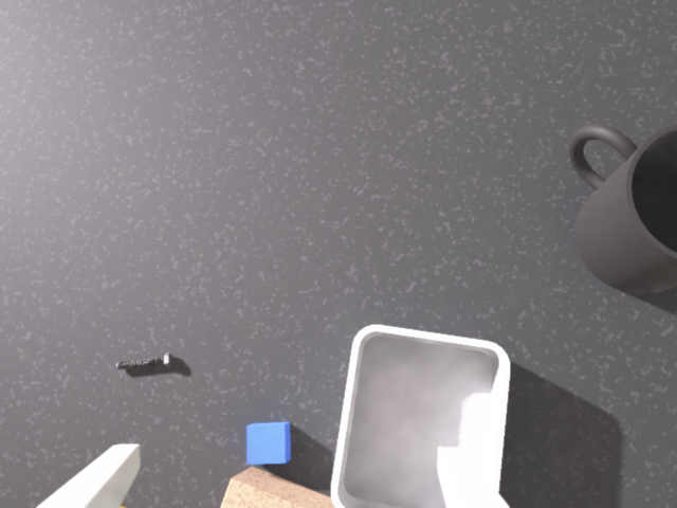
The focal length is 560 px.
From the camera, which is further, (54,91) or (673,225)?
(54,91)

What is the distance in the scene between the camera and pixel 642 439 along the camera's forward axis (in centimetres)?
38.6

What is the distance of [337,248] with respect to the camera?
1.442ft

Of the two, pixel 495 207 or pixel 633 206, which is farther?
pixel 495 207

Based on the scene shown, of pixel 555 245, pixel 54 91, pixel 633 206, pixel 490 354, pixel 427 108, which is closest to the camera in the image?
pixel 633 206

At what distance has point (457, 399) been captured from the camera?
1.320 ft

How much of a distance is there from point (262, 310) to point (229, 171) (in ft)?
0.392

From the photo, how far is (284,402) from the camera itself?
0.418m

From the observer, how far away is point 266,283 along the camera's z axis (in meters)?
0.440

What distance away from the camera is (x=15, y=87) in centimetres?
50.5

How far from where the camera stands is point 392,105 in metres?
0.461

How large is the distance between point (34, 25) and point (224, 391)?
380mm

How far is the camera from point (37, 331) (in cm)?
45.2

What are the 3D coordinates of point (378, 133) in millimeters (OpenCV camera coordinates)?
(32, -98, 457)

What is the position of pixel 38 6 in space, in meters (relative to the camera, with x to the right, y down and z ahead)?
(-0.278, -0.229, 0.522)

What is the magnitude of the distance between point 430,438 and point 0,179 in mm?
417

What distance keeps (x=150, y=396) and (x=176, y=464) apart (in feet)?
0.177

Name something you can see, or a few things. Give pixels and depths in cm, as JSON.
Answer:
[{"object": "block", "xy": [269, 442], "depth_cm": 39.5}, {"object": "mug", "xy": [615, 216], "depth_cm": 34.4}, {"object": "tray", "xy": [417, 416], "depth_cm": 40.3}, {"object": "bolt", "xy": [147, 362], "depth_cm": 42.9}]
